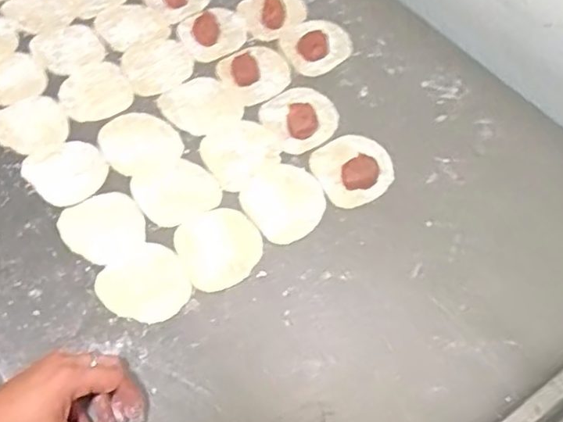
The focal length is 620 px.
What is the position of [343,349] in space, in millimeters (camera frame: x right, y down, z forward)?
(50, 116, 542)

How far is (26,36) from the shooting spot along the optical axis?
2.228ft

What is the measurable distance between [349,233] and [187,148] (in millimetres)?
181

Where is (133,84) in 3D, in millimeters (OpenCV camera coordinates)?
(-162, -140, 668)

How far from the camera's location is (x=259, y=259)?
573 millimetres

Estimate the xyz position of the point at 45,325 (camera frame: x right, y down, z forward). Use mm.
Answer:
(-201, 99, 510)

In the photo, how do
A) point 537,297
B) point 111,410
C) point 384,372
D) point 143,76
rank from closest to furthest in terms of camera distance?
point 111,410
point 384,372
point 537,297
point 143,76

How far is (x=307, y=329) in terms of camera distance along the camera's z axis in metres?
0.544

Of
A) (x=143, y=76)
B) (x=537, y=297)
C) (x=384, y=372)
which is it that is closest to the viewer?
(x=384, y=372)

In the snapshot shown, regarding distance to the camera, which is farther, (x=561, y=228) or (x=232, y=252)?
(x=561, y=228)

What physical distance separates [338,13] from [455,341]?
0.405 m

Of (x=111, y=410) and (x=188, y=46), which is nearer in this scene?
(x=111, y=410)

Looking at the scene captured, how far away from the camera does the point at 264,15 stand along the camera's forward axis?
0.738 meters

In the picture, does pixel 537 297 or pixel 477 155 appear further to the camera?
pixel 477 155

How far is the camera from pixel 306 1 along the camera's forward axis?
0.765 m

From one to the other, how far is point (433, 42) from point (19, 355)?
0.561 m

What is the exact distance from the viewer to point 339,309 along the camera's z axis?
0.558 metres

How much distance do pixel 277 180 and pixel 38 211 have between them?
236mm

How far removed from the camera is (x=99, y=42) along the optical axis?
0.695m

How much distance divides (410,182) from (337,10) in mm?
249

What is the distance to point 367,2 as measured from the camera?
76.0 centimetres

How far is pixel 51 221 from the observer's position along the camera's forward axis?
1.849 ft

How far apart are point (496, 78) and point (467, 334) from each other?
318 mm
